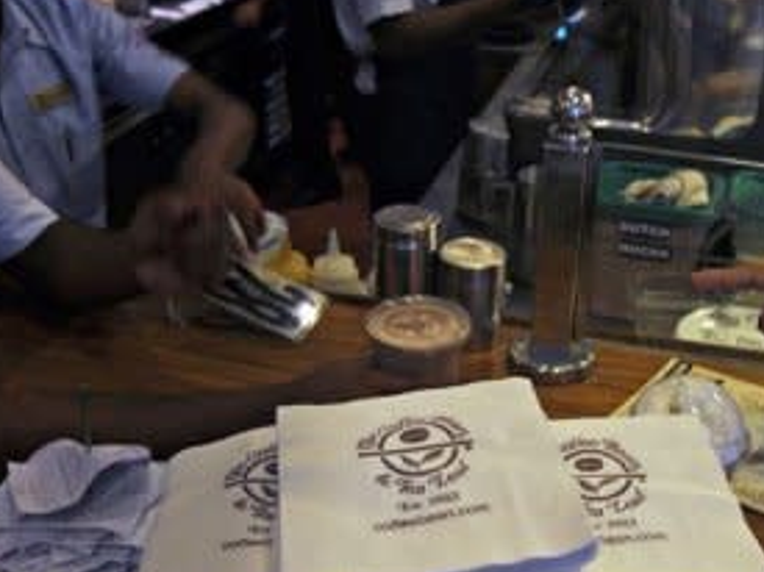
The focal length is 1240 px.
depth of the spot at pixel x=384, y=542 It's roughly 51.7 cm from the lens.
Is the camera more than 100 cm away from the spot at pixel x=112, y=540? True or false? false
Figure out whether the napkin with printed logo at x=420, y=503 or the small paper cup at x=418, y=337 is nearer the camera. The napkin with printed logo.
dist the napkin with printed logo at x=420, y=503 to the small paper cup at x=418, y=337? My estimate is 18.9 cm.
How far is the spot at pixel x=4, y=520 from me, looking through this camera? Depth: 63.3 cm.
